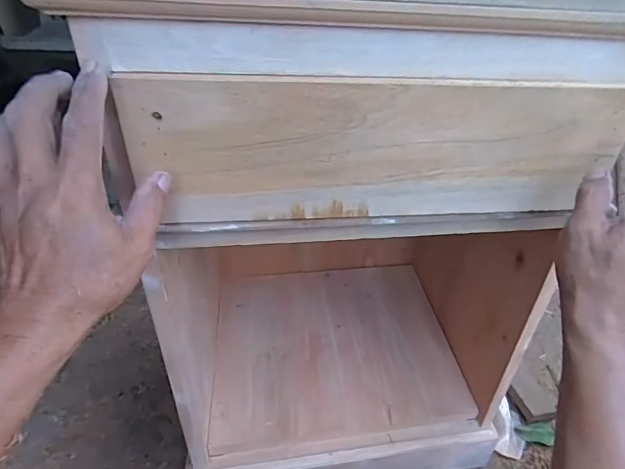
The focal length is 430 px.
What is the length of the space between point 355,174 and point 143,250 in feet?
0.56

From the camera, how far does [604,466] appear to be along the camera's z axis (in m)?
0.27

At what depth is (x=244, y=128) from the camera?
0.33 m

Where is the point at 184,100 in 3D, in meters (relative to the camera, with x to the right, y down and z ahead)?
(-0.089, -0.094, 0.309)

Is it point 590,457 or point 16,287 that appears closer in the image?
point 16,287

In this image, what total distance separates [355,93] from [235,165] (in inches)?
4.22

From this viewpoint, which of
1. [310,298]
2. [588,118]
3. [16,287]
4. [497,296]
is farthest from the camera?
[310,298]

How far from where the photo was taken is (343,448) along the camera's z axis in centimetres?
64.6

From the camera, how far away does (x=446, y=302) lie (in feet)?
2.62

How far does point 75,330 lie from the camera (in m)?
0.26

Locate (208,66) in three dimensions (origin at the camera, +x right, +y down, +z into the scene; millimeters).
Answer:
(-73, -119, 313)

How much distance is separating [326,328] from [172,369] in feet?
1.20

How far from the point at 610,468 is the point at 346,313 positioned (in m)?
0.58

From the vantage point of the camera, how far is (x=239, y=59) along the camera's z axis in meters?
0.31

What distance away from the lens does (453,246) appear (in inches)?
29.64

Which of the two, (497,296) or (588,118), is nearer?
(588,118)

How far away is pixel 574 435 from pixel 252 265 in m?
0.68

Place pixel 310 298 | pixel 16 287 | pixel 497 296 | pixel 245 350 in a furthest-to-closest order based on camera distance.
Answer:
pixel 310 298 → pixel 245 350 → pixel 497 296 → pixel 16 287

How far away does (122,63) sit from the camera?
30.2 cm

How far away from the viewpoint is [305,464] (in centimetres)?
64.1

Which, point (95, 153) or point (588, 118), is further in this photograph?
point (588, 118)

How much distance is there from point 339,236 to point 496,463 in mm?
610

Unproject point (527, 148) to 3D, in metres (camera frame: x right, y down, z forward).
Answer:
(0.187, -0.074, 0.359)
